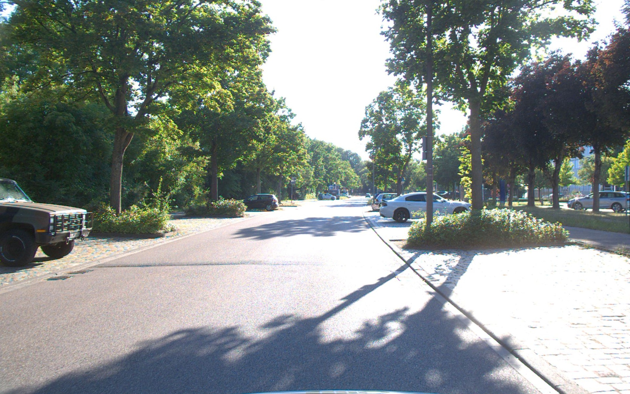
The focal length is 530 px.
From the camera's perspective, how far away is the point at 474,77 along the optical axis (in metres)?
15.8

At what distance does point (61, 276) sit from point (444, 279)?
7.71m

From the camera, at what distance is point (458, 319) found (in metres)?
6.74

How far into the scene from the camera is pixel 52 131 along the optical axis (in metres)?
27.5

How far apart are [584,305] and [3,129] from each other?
1054 inches

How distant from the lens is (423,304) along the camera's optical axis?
303 inches

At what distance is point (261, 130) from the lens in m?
34.6

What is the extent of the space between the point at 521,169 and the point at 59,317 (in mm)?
49596

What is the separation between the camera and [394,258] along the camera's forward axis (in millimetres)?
13355

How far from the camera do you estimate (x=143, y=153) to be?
36255mm

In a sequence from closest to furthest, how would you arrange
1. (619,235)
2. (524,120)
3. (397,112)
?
1. (619,235)
2. (524,120)
3. (397,112)

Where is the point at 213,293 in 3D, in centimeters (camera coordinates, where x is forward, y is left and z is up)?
(839, 169, -149)

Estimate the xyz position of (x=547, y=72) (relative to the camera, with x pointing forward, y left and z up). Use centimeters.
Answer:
(3857, -1655, 839)

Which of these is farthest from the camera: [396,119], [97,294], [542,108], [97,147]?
[396,119]

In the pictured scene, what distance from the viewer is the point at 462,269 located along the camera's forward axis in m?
11.0

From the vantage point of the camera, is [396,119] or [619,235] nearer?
[619,235]

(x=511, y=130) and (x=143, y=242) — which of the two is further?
(x=511, y=130)

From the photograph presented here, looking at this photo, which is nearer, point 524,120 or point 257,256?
point 257,256

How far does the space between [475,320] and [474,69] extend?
35.3ft

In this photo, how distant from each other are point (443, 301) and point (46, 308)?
5769 millimetres

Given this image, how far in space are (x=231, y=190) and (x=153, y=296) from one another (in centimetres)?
5918

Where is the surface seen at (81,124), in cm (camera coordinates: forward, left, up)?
(2734, 1231, 338)

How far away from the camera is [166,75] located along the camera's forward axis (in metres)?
21.8
